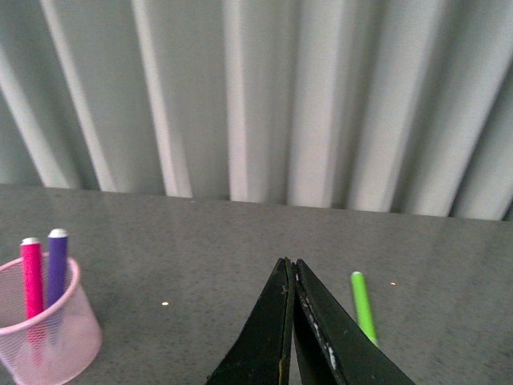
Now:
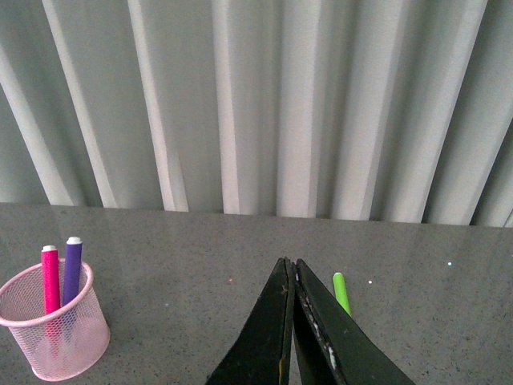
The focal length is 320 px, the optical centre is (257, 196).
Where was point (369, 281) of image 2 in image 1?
[391, 281]
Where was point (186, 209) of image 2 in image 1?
[189, 195]
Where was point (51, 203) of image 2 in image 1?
[46, 185]
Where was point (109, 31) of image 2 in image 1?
out of view
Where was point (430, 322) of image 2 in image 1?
[462, 332]
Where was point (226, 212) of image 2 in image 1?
[233, 199]
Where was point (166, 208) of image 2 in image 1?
[168, 194]
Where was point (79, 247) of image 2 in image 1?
[64, 241]
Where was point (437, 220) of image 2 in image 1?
[466, 214]
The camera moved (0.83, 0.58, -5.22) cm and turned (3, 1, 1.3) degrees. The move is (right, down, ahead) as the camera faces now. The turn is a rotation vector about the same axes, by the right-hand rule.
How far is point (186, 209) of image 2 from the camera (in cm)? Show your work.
Match in image 1: (189, 195)
Lens distortion: small
Corrected for the turn = (189, 195) rotated by (-3, -1, -1.3) degrees = (183, 213)
Shift in y = 213 - 209 = 4 px, too small to triangulate
Depth: about 65.2 cm
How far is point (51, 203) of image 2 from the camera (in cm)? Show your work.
Match in image 1: (46, 185)
Lens distortion: small
Corrected for the turn = (46, 185) rotated by (-3, -1, -1.3) degrees = (38, 207)
Shift in x = 38 - 51 = -13 px
Pixels from centre = 38 - 257 = -219 px
Depth = (focal length * move right - pixels from centre * move ahead) / shift = (320 * 0.83 - (-219) * (-5.22)) / (-13) = (265.6 - 1143.18) / (-13) = -877.58 / (-13) = 67.5 cm
